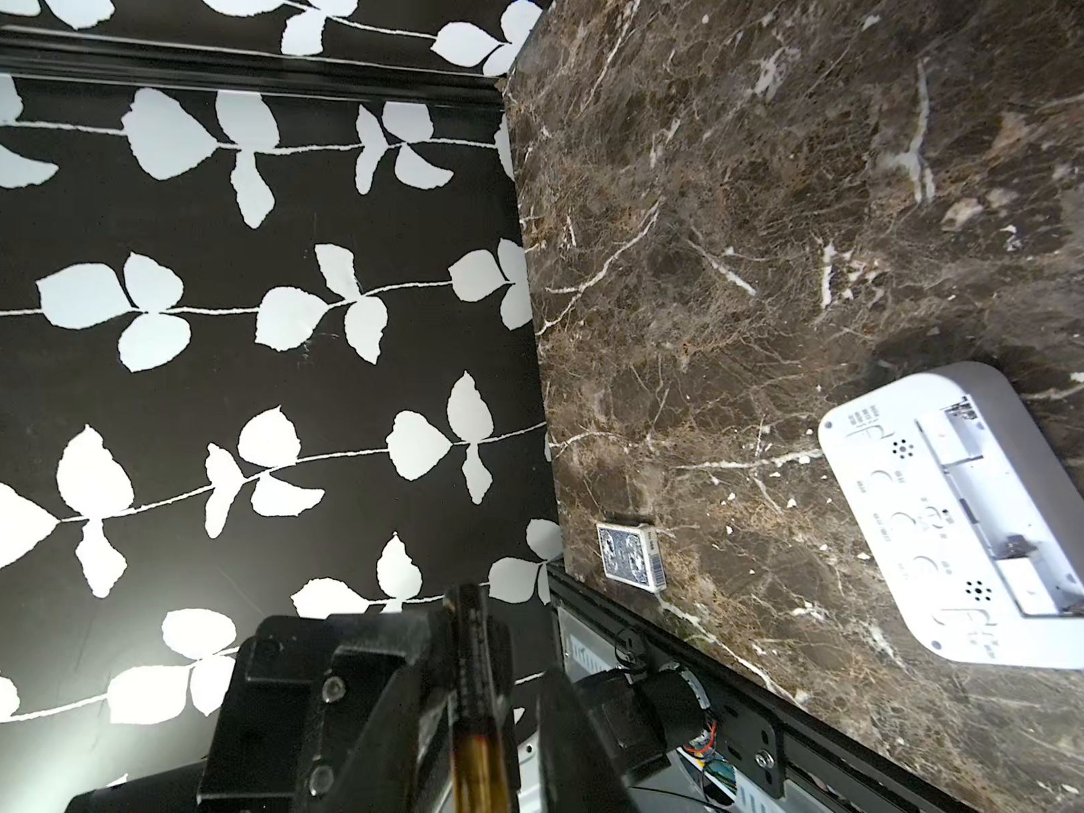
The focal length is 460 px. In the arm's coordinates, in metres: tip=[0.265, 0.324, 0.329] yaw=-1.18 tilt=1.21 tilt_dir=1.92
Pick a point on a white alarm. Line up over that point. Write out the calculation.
White alarm: at (1010, 582)
Where the gripper would land: (481, 678)
Offset right in the image ≈ -0.008 m, ignoring height (the point only appears right of the landing spot because of the viewpoint)
Offset up in the image ≈ -0.068 m, ignoring height (the point only appears above the landing spot because of the viewpoint)
Image right, in the arm's axes = (cos(yaw), sin(yaw)) = (cos(-1.18), sin(-1.18)) = (0.381, -0.925)
Image up, in the arm's axes = (-sin(yaw), cos(yaw)) = (0.925, 0.381)
Move = offset right × image right + offset up × image up = -0.008 × (0.381, -0.925) + (-0.068) × (0.925, 0.381) = (-0.066, -0.019) m
Goal = tip + move = (0.265, 0.324) + (-0.066, -0.019) = (0.199, 0.305) m
Distance to move = √((-0.066)² + (-0.019)²) = 0.069 m
Lined up to begin with (within 0.02 m)? 0.069 ≥ 0.02, so no
